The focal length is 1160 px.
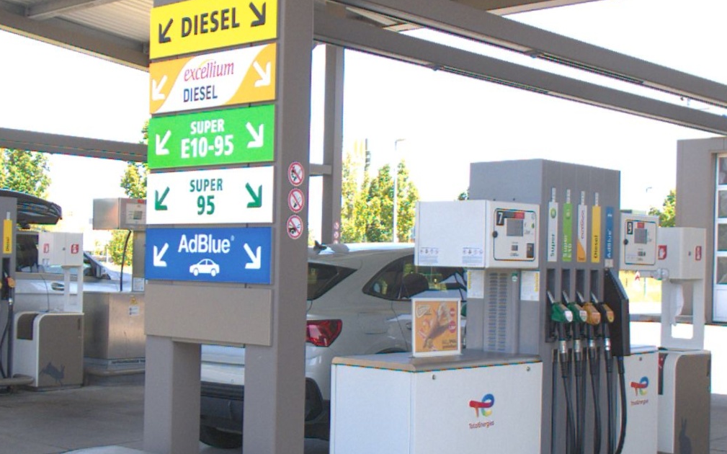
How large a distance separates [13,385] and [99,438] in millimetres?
3029

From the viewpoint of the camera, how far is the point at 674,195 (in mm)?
25870

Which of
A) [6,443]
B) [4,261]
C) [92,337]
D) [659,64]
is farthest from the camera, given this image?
[92,337]

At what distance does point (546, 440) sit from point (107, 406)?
5645mm

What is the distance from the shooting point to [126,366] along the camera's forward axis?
13.2 m

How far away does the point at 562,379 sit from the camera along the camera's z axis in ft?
22.9

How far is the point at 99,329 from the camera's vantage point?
43.3ft

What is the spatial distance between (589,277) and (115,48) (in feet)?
46.5

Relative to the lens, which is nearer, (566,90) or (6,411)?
(566,90)

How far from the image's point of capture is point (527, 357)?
22.2 feet

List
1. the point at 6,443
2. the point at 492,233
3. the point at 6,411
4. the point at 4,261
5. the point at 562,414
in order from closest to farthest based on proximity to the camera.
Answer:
the point at 492,233 < the point at 562,414 < the point at 6,443 < the point at 6,411 < the point at 4,261

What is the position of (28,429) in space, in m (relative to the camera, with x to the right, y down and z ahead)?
(-2.83, 1.63, 9.64)

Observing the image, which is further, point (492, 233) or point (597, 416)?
point (597, 416)

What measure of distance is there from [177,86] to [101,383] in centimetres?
827

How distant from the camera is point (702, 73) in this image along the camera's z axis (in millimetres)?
8030

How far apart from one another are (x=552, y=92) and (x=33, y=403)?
620 cm

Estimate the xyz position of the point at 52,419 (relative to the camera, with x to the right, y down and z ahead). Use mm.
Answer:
(-2769, 1640, 10188)

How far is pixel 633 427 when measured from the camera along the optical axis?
7492 millimetres

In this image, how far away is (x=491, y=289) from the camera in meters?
7.14

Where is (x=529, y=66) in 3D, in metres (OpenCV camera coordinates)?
(1.07, -0.99, 7.65)

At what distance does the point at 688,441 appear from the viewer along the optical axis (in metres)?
9.28

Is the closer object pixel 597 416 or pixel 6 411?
pixel 597 416

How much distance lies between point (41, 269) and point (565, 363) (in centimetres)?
882
